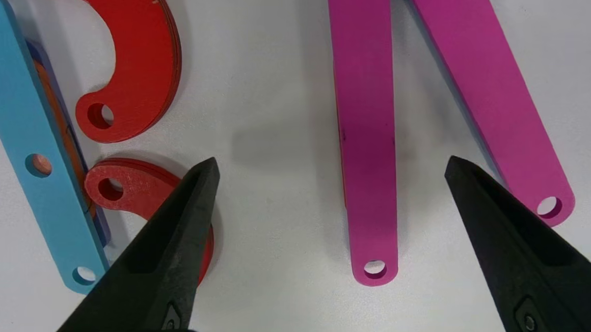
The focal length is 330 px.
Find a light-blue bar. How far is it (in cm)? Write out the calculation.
Position in the image: (32, 152)
Endpoints: (9, 158), (61, 137)
Size in the image = √((61 - 9)² + (158 - 137)²) = 56 px
Physical size ≈ 2.1 cm
Distance = focal length × physical size / size in the image = 330 × 2.1 / 56 = 12.4 cm
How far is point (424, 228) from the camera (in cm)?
14.6
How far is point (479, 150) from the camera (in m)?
0.134
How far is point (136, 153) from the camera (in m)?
0.134
